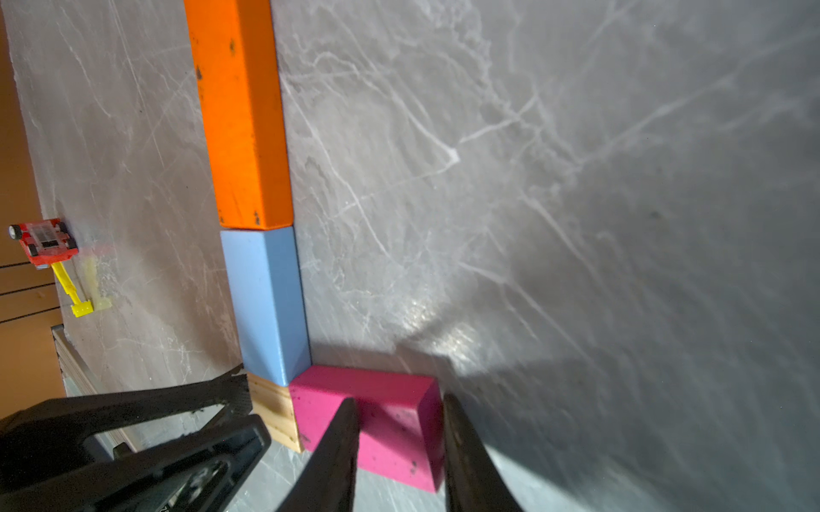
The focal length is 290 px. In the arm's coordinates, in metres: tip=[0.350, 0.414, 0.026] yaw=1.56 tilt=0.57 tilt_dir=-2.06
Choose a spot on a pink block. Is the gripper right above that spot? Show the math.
Pink block: at (397, 400)
Spot straight below the gripper: (403, 413)
Offset right in the picture ≈ 0.000 m
Offset up in the picture ≈ 0.007 m
Picture right, in the arm's axes = (cos(yaw), sin(yaw)) = (cos(1.56), sin(1.56)) = (0.011, 1.000)
Picture up, in the arm's axes = (-sin(yaw), cos(yaw)) = (-1.000, 0.011)
Move = offset right * picture right + offset up * picture up = 0.000 * (0.011, 1.000) + 0.007 * (-1.000, 0.011) = (-0.007, 0.000) m
Goal = tip + move = (0.350, 0.414) + (-0.007, 0.000) = (0.343, 0.414) m
Distance to move = sqrt((-0.007)^2 + 0.000^2) = 0.007 m
Lined up (within 0.02 m)? 0.007 < 0.02, so yes
